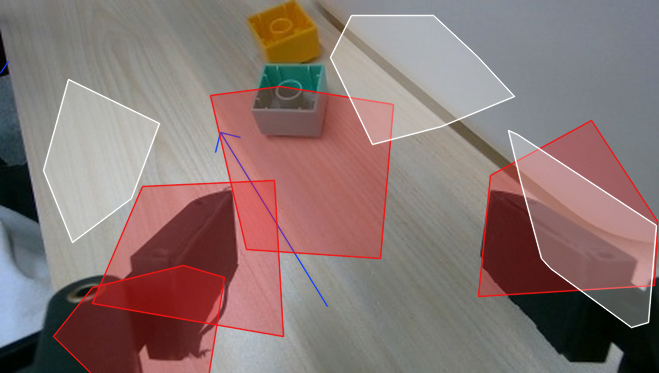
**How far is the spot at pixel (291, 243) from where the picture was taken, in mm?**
148 millimetres.

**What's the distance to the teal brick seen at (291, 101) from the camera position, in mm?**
162 millimetres.

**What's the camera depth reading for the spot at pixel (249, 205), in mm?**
159 millimetres.

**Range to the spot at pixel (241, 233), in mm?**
152 millimetres.

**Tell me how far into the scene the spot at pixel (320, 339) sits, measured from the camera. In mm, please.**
127 millimetres.

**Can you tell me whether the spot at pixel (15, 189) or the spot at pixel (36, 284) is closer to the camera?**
The spot at pixel (36, 284).

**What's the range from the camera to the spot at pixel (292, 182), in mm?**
163 millimetres.

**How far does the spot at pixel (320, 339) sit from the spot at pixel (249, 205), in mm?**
68 millimetres.

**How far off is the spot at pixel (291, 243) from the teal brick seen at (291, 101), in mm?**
67 millimetres.

